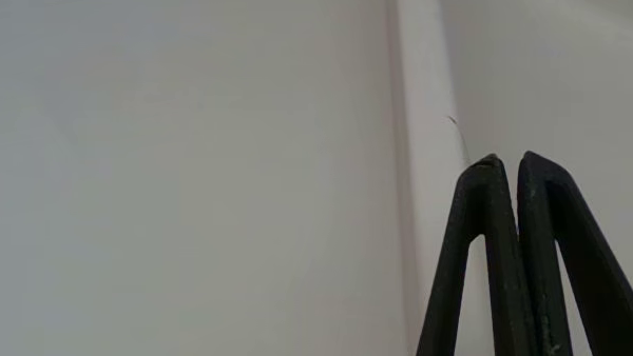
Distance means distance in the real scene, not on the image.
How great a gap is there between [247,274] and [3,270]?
0.293 feet

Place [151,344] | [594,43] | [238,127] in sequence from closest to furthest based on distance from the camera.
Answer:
[151,344], [238,127], [594,43]

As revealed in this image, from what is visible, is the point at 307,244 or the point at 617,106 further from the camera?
the point at 617,106

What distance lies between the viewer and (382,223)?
25.1 cm

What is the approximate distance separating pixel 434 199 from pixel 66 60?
23.8 centimetres

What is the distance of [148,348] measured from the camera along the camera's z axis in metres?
0.233

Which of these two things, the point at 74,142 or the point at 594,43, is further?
the point at 594,43

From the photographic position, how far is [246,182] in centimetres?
27.8

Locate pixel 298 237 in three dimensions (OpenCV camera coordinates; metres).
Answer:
(-0.006, 0.022, 0.253)

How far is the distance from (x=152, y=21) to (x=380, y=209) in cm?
17.6

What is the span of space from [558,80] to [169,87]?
0.639 feet

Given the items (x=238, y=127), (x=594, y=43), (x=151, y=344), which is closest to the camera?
(x=151, y=344)

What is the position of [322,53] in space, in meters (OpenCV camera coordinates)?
(0.004, -0.058, 0.327)

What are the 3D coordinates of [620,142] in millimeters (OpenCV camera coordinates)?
(156, -19, 333)

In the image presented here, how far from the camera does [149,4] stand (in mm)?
378

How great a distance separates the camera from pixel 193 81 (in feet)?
1.073

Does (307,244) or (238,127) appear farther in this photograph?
(238,127)

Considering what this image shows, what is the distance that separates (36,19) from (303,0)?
136 millimetres

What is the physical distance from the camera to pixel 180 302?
24.3cm

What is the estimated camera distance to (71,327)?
245 mm

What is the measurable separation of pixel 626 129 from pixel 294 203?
0.188 meters

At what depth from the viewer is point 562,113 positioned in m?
0.341

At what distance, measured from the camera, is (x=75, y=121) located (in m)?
0.321
